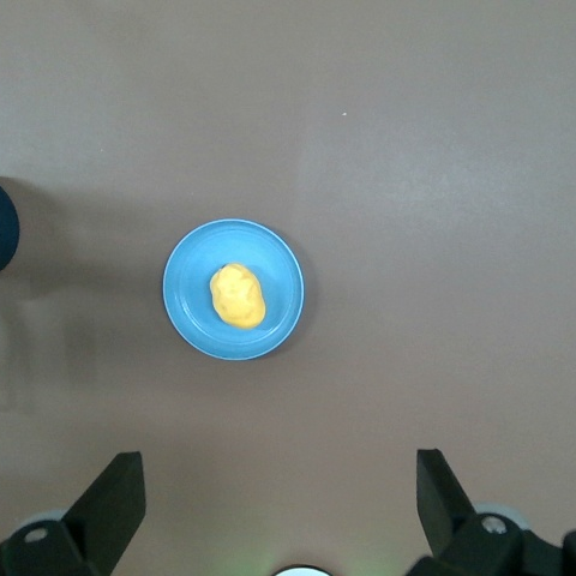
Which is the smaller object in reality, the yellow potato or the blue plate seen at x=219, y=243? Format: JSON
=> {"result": "yellow potato"}
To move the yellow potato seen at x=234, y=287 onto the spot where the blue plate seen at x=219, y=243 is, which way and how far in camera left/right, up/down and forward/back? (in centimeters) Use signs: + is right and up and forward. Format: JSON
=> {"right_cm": -2.8, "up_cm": 6.2, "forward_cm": 3.8}
